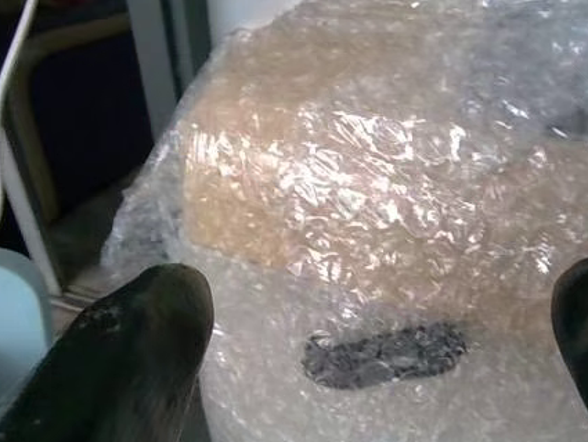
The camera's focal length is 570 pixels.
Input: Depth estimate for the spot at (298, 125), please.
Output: around 16.0cm
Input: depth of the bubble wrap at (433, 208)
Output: around 13.7cm
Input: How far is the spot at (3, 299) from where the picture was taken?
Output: around 41.2cm
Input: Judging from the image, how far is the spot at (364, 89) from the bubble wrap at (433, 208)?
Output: around 4.2cm
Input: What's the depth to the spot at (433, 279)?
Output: around 13.7cm
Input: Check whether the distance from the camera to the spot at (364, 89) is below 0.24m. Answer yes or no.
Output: yes
